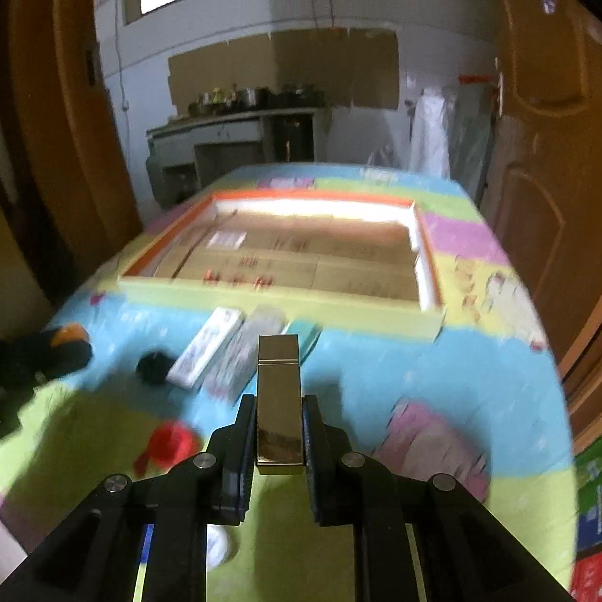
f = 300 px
**Question:** Depth to the gold bar @ 280,397, please. A rough figure will do.
**Answer:** 0.11m

